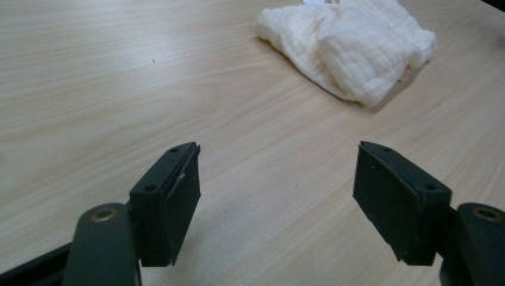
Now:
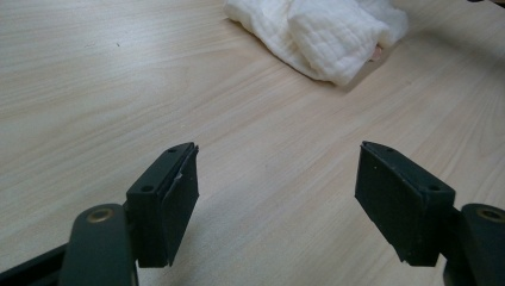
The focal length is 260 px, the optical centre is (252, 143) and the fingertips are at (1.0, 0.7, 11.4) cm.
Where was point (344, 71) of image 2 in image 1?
[373, 92]
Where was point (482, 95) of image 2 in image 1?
out of view
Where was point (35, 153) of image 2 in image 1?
[77, 164]
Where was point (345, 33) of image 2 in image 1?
[376, 55]
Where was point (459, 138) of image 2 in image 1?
[494, 163]
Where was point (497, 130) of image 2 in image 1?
out of view
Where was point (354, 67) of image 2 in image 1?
[383, 88]
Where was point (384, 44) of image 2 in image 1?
[413, 65]
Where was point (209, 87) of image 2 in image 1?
[239, 105]
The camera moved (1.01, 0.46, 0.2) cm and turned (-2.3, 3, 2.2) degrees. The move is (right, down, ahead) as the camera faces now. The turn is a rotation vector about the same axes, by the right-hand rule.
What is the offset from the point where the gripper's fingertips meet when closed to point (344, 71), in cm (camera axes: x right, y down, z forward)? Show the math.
In image 1: (373, 92)
Lens distortion: small
With the camera's turn undone = (373, 92) rotated by (2.3, -3, -2.2) degrees = (356, 78)
Parallax in x = 356 − 344 = 12 px
Pixels from centre = 356 − 252 = 104 px
Depth = (focal length × move right − pixels from centre × move ahead) / parallax = (260 × 1.01 − 104 × 0.2) / 12 = (262.6 − 20.8) / 12 = 241.8 / 12 = 20.2 cm
Right of the camera = (x − centre x) × depth / focal length = (344 − 252) × 20.2 / 260 = 7.1 cm
Down from the camera = (y − centre y) × depth / focal length = (71 − 143) × 20.2 / 260 = -5.6 cm
From the fingertips = (right, down, depth) − fingertips = (7.1, -5.6, 20.2) − (1.0, 0.7, 11.4) = (6.1, -6.3, 8.8) cm
Would closing now pinch that exact spot? no
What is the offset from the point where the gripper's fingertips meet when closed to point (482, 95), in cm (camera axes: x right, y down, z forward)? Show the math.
In image 1: out of view, so can't triangulate
Depth by eye ≈ 25.0 cm
Right of the camera ≈ 22.4 cm
Down from the camera ≈ -4.6 cm
From the fingertips = (right, down, depth) − fingertips = (22.4, -4.6, 25.0) − (1.0, 0.7, 11.4) = (21.4, -5.3, 13.6) cm
Would closing now pinch that exact spot? no
